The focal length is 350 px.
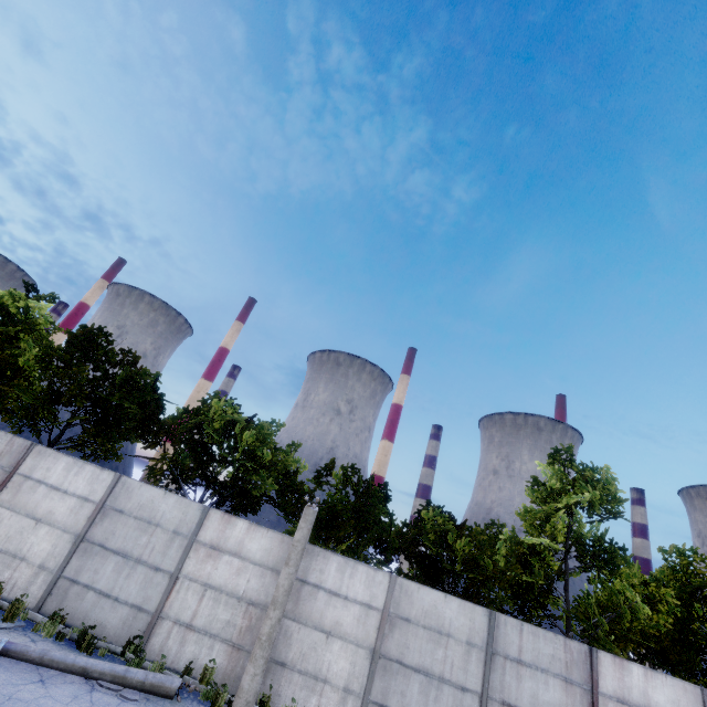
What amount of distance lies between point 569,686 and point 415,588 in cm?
455

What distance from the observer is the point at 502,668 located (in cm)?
947

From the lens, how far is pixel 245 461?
16.5 meters

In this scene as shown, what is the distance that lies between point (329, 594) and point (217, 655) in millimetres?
3158

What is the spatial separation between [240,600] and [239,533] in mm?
1680

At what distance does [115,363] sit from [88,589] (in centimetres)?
1208

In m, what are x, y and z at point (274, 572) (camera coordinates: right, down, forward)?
(-2.26, 6.26, 10.09)

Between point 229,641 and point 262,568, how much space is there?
1776 mm

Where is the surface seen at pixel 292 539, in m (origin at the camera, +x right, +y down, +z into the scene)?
(-1.82, 5.53, 10.51)

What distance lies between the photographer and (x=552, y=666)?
9.58 metres

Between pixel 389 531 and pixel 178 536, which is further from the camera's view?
pixel 389 531

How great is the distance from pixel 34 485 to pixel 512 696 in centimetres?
1475

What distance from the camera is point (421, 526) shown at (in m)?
14.3

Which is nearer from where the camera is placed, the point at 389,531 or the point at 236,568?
the point at 236,568

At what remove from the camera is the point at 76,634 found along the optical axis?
8656 millimetres

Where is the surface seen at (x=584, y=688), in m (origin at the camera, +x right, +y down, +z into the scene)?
(6.15, 8.91, 9.39)

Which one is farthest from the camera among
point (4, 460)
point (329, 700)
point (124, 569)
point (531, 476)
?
point (531, 476)

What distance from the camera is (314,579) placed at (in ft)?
33.0

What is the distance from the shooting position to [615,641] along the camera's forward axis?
11.1 m

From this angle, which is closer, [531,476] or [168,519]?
[168,519]

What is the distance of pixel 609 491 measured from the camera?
13.9 m

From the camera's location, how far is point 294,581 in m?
9.22

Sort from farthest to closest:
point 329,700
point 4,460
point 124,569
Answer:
1. point 4,460
2. point 124,569
3. point 329,700
